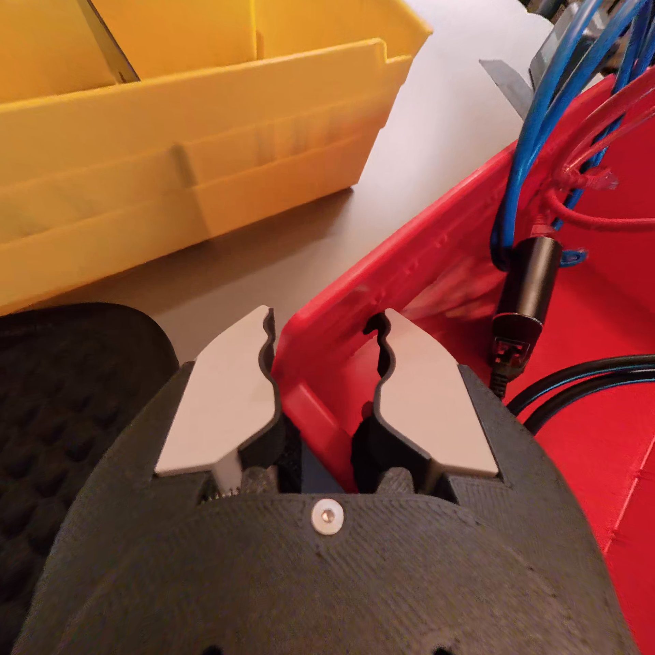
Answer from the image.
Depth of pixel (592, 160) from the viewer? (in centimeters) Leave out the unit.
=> 15.8
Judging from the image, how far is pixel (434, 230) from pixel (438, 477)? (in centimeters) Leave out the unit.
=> 9.4
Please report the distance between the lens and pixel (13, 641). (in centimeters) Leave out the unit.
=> 10.5
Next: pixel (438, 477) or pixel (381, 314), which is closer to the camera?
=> pixel (438, 477)
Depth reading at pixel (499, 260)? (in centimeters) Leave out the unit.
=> 15.4
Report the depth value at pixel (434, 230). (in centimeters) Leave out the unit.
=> 11.5
